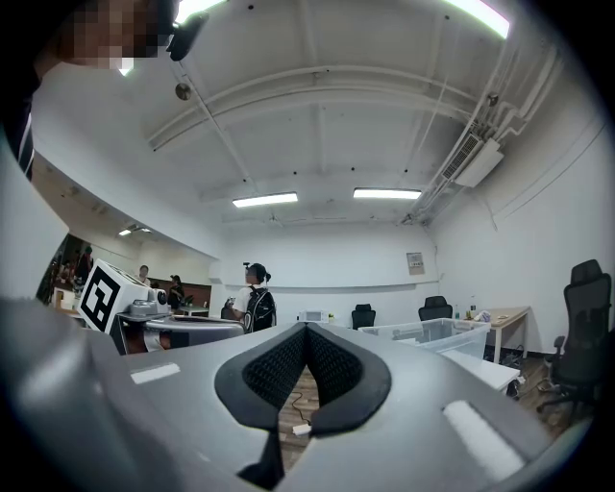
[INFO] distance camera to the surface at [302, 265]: 3.45 meters
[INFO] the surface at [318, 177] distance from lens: 2.61 meters
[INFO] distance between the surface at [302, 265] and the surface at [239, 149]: 2.71 meters
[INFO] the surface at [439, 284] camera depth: 2.78 meters
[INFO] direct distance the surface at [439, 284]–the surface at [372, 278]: 1.80 meters
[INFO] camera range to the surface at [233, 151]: 1.60 meters
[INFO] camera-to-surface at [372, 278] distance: 3.14 meters
